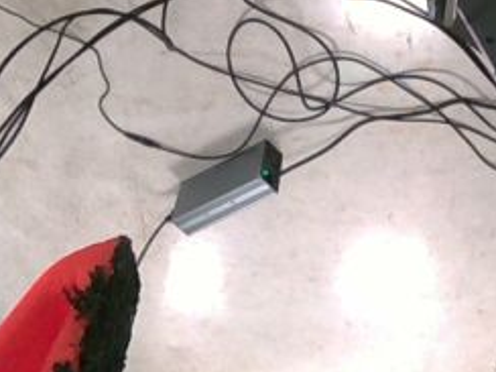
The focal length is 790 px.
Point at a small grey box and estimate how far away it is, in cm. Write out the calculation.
Position in the image: (226, 190)
Edges: (166, 218), (282, 158)
Size in pixels = √((282 − 166)² + (218 − 158)²) = 131 px
Physical size ≈ 23.5 cm
Depth = focal length × physical size ÷ size in pixels = 790 × 23.5 ÷ 131 = 141.7 cm
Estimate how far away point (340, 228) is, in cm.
155.2
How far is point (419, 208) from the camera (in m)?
1.507
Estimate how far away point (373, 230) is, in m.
1.548
